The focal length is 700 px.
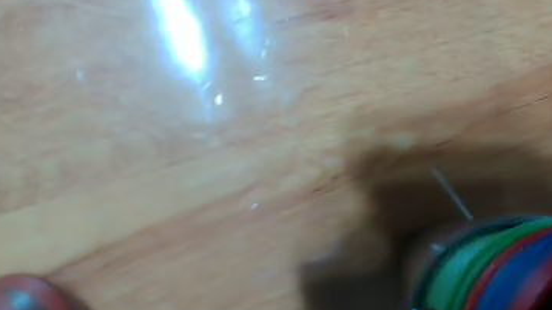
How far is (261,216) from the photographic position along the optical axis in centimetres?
38.1

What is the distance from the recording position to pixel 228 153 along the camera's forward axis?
377mm

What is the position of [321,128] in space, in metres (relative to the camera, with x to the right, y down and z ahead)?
(0.025, -0.014, 0.376)

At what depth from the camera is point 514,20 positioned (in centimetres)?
37.1

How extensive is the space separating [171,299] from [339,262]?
0.307ft

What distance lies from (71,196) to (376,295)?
0.173 metres

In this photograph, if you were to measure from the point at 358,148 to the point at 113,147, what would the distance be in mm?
130

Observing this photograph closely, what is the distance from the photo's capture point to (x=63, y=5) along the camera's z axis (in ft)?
1.211

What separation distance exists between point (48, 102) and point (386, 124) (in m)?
0.178

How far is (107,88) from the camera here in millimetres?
374

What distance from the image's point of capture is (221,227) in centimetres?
38.1

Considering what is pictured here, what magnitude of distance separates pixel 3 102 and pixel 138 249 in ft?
0.334

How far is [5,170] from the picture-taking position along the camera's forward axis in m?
0.377

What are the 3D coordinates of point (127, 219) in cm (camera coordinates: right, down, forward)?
(-7.9, 3.5, 38.1)

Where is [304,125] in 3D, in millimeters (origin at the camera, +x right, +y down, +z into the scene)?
(15, -16, 376)

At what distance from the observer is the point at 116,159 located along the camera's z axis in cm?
37.7

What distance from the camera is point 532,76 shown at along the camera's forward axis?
1.227 ft
